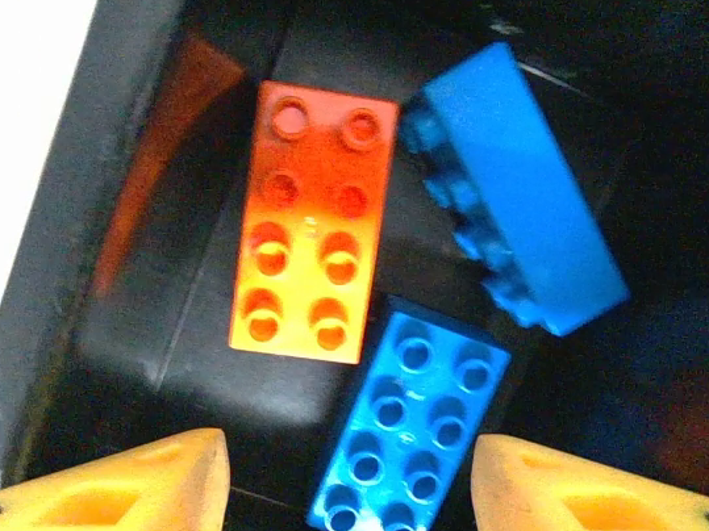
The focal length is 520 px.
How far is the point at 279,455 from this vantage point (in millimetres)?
153

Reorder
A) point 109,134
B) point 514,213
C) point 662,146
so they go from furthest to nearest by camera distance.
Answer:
point 662,146, point 514,213, point 109,134

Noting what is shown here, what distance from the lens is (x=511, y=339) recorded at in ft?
0.492

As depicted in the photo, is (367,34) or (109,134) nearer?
(109,134)

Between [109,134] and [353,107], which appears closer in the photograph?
[109,134]

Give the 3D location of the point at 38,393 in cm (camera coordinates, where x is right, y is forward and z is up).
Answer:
(-4.3, 6.9, -1.7)

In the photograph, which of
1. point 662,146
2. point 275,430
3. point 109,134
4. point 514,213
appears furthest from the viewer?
point 275,430

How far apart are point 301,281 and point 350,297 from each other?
0.012 m

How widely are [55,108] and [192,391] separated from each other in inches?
3.34

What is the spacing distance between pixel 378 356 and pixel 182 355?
0.058 metres

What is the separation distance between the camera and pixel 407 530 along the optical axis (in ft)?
0.460

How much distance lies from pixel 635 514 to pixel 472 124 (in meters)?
0.074

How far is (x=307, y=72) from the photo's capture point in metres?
0.133

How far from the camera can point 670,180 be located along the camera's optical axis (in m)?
0.123

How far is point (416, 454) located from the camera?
0.443ft

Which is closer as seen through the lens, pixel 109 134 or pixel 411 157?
pixel 109 134

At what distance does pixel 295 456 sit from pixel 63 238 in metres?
0.108

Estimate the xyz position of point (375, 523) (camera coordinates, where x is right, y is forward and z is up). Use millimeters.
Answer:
(6, 138, -69)

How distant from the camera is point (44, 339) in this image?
0.067 meters

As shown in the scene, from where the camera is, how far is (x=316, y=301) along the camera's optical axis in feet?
0.406

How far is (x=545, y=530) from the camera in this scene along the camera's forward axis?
0.206ft

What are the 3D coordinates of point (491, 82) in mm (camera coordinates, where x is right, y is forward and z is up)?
(28, 105, 37)

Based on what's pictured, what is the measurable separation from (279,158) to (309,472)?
0.308ft
